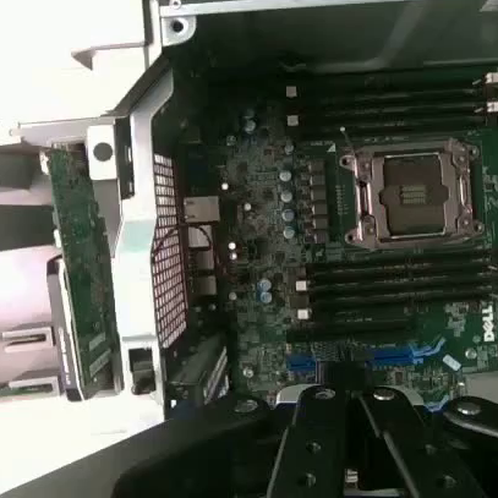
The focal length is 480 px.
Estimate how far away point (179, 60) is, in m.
0.234
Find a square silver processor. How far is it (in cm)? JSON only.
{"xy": [412, 186], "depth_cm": 35.6}
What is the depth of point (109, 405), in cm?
36.5
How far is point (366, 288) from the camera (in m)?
0.357
